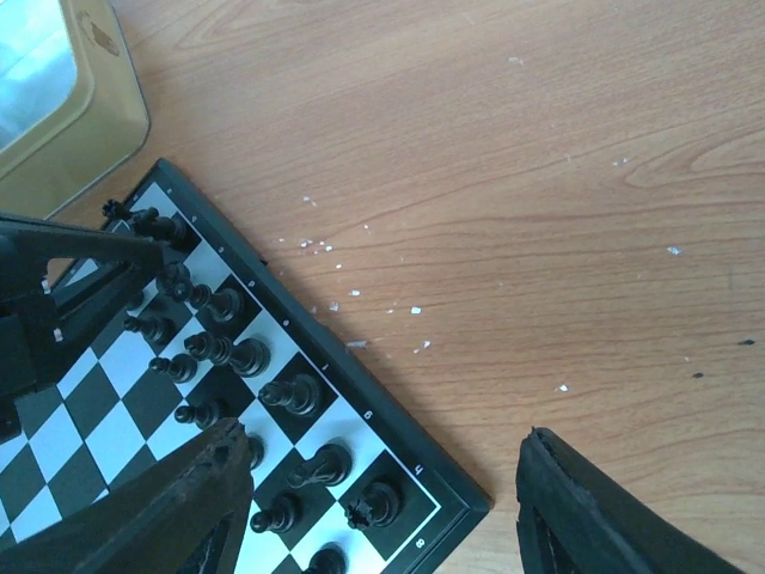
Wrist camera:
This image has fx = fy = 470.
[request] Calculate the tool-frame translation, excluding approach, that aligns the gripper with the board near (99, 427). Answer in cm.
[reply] It's 16.1 centimeters left and 11.7 centimeters down.
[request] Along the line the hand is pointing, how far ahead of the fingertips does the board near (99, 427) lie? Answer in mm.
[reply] 120 millimeters from the fingertips.
